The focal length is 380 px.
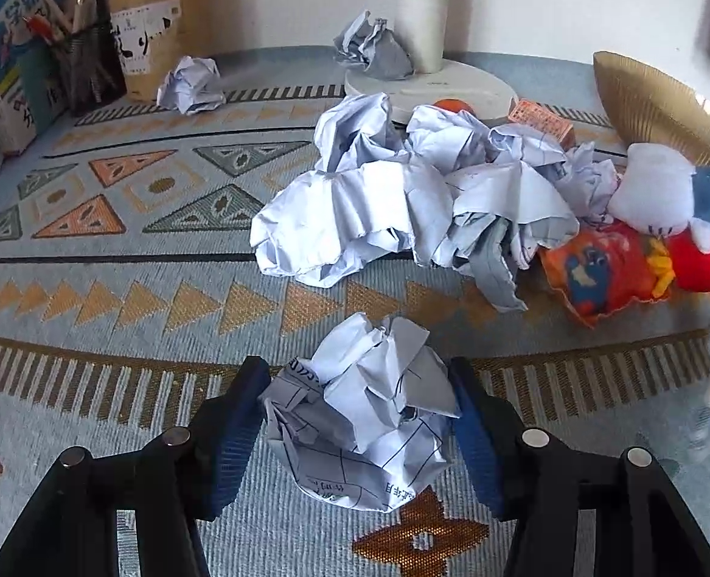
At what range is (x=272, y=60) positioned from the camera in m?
0.346

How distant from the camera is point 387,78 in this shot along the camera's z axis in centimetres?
27.6

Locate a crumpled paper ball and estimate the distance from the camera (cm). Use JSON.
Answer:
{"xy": [364, 420], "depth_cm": 9.5}

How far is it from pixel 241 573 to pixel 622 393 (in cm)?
16.8

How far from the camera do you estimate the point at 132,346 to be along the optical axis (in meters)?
0.142

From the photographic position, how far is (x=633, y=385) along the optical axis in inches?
5.28

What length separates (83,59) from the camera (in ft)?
0.860

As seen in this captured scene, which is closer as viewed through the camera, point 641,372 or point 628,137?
point 641,372

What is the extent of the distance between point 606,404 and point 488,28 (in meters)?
0.394

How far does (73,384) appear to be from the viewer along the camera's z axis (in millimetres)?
127

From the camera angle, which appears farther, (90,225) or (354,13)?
(354,13)

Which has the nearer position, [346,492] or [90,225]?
[346,492]

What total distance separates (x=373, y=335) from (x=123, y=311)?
126mm

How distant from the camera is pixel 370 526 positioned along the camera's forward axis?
105 millimetres

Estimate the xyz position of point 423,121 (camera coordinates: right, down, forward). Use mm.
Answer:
(35, -85, 176)

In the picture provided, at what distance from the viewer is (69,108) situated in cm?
30.0

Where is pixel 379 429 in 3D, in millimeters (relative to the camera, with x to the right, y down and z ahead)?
(7, 38, 95)

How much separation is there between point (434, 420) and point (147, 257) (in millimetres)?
159
